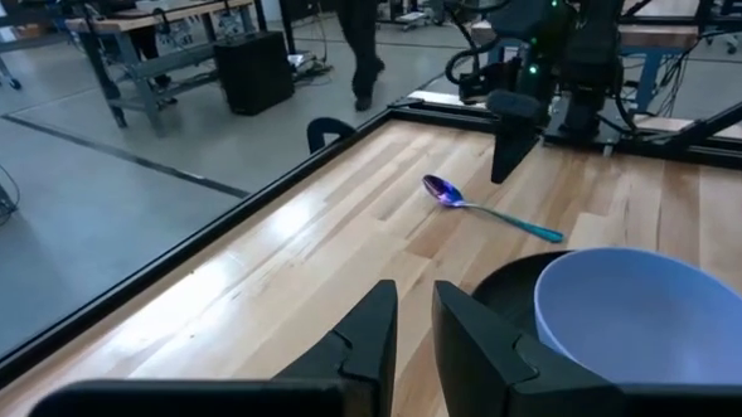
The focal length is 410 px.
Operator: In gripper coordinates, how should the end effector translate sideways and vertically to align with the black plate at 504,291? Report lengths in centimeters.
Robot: 10.9 cm to the right; 14.0 cm down
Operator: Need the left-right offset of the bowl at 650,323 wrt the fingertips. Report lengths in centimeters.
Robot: 21.4 cm to the right
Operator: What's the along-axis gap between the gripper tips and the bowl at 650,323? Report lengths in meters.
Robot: 0.198 m
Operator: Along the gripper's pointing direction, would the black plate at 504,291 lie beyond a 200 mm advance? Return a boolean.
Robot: true
